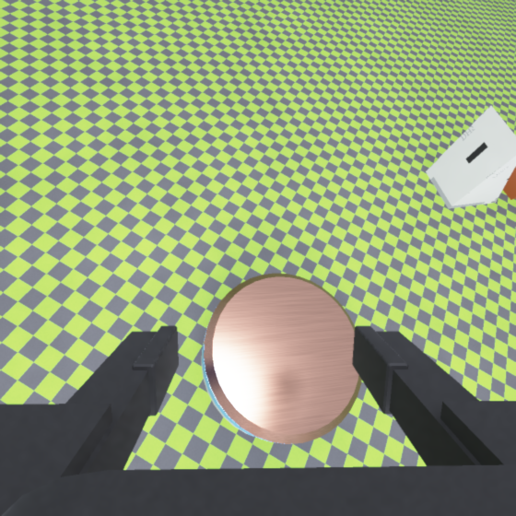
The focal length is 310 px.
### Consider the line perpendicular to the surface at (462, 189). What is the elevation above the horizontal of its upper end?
0 degrees.

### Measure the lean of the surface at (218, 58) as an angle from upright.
90 degrees.

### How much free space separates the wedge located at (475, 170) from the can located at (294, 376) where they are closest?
17.2 cm.

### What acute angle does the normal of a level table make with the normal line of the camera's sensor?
29 degrees.

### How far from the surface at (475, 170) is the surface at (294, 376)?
22.7 cm.

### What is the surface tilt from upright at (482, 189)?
0 degrees.

